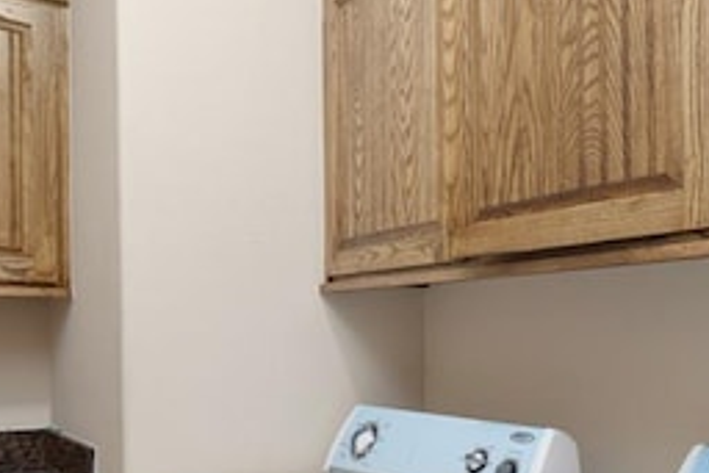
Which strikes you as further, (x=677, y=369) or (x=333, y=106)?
(x=333, y=106)

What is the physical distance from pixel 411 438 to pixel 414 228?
45cm

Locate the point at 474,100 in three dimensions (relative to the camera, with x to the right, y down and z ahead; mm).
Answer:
(228, -241, 1424)

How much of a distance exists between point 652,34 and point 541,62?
0.23 meters

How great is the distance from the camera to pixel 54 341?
7.82 feet

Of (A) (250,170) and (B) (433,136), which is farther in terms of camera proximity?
(A) (250,170)

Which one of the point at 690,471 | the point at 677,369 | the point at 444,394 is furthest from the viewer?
the point at 444,394

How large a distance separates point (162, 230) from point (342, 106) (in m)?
0.52

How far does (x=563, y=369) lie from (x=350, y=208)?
63 centimetres

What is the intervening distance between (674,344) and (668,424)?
157 millimetres

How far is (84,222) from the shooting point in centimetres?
205

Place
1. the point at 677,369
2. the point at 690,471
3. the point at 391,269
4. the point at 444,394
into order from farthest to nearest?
1. the point at 444,394
2. the point at 391,269
3. the point at 677,369
4. the point at 690,471

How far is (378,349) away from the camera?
203 centimetres

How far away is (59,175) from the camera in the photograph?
2.23 metres

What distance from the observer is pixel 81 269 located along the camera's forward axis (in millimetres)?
2053

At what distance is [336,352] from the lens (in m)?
1.96

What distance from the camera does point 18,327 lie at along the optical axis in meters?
2.41

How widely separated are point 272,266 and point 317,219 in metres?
0.17

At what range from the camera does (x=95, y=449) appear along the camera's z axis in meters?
1.91

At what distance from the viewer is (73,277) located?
214 cm

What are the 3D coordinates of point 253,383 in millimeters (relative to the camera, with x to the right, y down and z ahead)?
(-235, 359, 1833)

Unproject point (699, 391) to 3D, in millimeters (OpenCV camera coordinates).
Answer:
(644, 287, 1325)

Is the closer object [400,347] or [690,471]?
[690,471]
